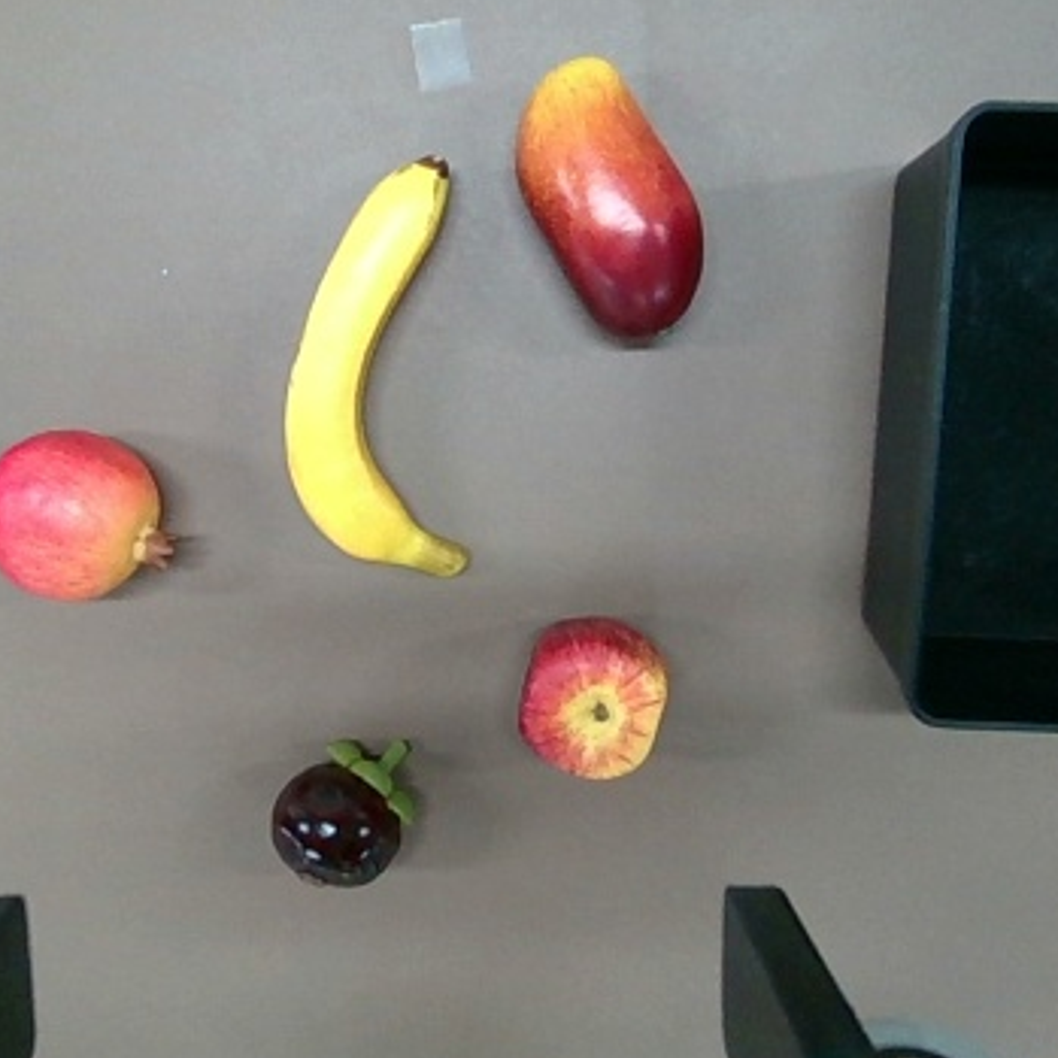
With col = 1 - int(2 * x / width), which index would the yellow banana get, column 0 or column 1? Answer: column 1
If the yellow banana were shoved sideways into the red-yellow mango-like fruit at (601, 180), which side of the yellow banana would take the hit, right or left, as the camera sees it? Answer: right
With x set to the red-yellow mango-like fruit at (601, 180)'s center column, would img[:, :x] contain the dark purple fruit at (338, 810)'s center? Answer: yes
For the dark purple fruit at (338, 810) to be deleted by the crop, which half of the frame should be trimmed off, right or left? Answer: left
